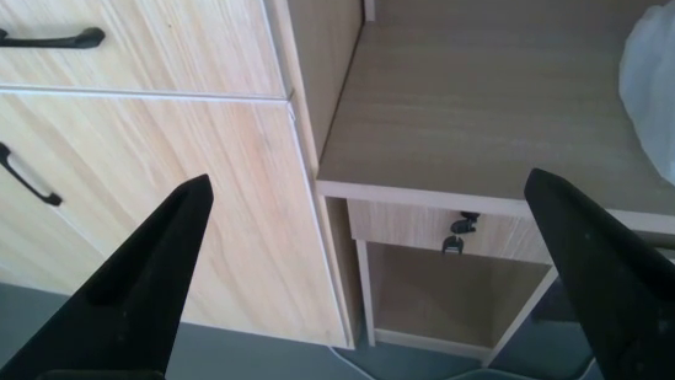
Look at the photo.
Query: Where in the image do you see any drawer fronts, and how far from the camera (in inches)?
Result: (121, 97), 15.8 inches
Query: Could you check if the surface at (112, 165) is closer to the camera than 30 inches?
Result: yes
